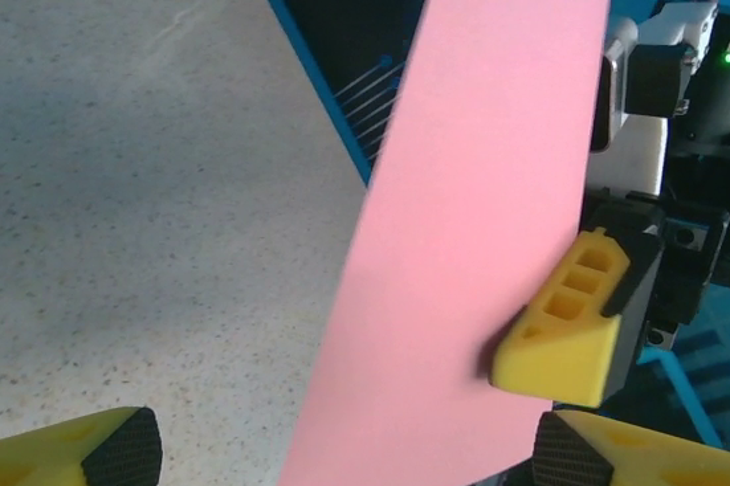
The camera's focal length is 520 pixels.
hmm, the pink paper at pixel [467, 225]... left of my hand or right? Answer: Right.
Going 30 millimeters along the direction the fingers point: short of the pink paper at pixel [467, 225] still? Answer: Yes.
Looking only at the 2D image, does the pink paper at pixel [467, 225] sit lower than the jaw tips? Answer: No.
